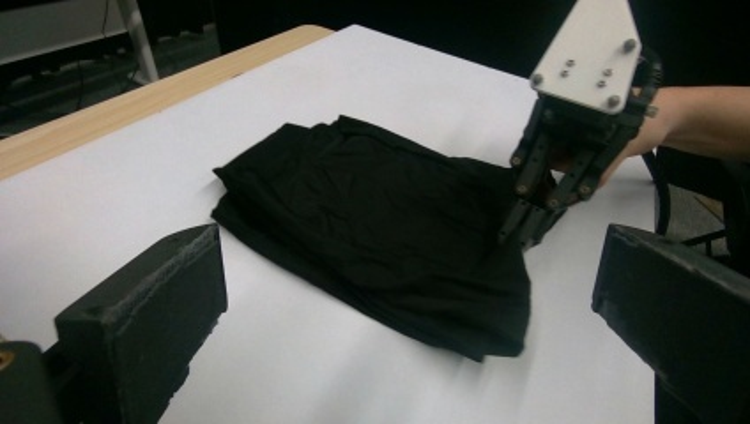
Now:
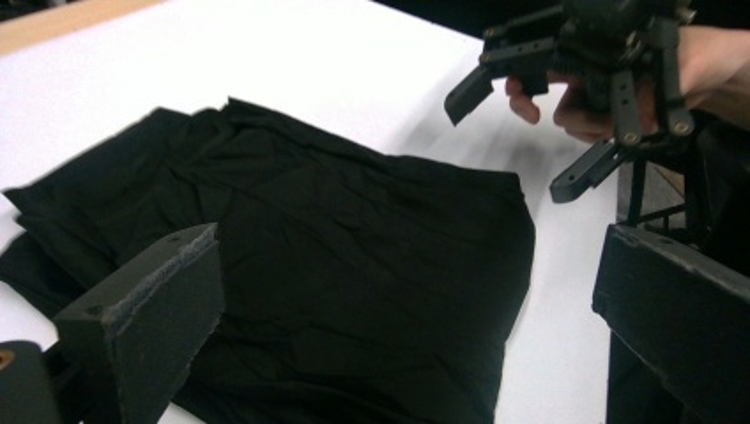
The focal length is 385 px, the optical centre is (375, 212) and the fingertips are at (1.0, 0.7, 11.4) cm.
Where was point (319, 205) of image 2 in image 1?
[411, 184]
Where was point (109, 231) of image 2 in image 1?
[280, 194]
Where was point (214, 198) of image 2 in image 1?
[341, 178]
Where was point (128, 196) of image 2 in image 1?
[284, 176]
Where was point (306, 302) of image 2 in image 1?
[412, 243]
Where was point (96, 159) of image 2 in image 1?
[257, 153]
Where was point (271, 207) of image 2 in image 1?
[379, 186]
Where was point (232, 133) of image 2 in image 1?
[343, 139]
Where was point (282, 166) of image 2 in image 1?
[382, 160]
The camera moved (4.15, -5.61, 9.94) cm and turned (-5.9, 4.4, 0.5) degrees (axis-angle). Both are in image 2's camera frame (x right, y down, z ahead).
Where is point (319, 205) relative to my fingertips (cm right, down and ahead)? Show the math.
Same point in image 1: (411, 184)
Lens distortion: small
Corrected for the turn = (411, 184) rotated by (5.9, -4.4, -0.5) degrees = (381, 144)
Parallax in x = 381 - 319 = 62 px
Pixels from centre = 381 - 375 = 6 px
Depth = (focal length * move right - pixels from centre * move ahead) / parallax = (385 * 4.15 - 6 * 9.94) / 62 = (1597.75 - 59.64) / 62 = 1538.11 / 62 = 24.8 cm
Right of the camera = (x - centre x) * depth / focal length = (319 - 375) * 24.8 / 385 = -3.6 cm
Down from the camera = (y - centre y) * depth / focal length = (205 - 212) * 24.8 / 385 = -0.5 cm
From the fingertips = (right, down, depth) - fingertips = (-3.6, -0.5, 24.8) - (1.0, 0.7, 11.4) = (-4.6, -1.2, 13.4) cm
Between the fingers? no
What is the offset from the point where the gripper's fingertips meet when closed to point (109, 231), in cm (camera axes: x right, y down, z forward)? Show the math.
Same point in image 1: (280, 194)
Lens distortion: small
Corrected for the turn = (280, 194) rotated by (5.9, -4.4, -0.5) degrees = (246, 154)
Parallax in x = 246 - 109 = 137 px
Pixels from centre = 246 - 375 = -129 px
Depth = (focal length * move right - pixels from centre * move ahead) / parallax = (385 * 4.15 - (-129) * 9.94) / 137 = (1597.75 - (-1282.26)) / 137 = 2880.01 / 137 = 21.0 cm
Right of the camera = (x - centre x) * depth / focal length = (109 - 375) * 21.0 / 385 = -14.5 cm
Down from the camera = (y - centre y) * depth / focal length = (231 - 212) * 21.0 / 385 = 1.0 cm
From the fingertips = (right, down, depth) - fingertips = (-14.5, 1.0, 21.0) - (1.0, 0.7, 11.4) = (-15.5, 0.3, 9.6) cm
Between the fingers? no
